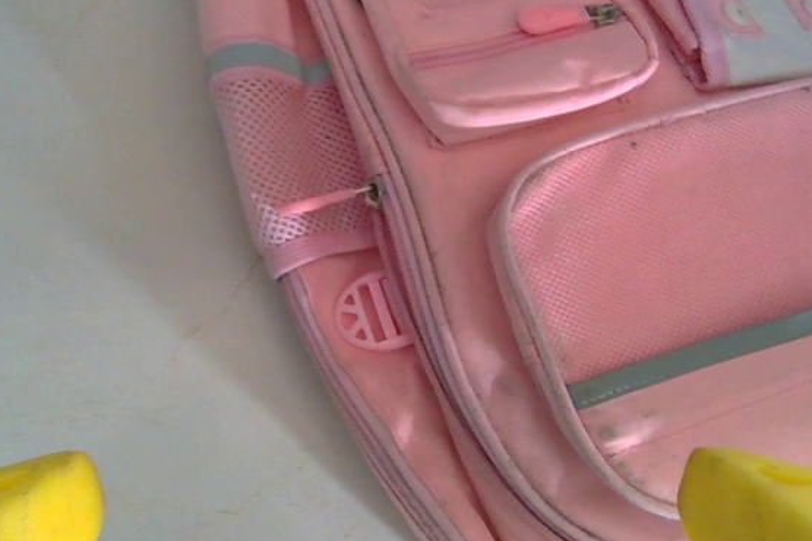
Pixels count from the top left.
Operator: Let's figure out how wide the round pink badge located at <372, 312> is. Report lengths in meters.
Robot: 0.022 m.
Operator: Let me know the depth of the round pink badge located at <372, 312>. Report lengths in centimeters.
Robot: 23.2 cm.
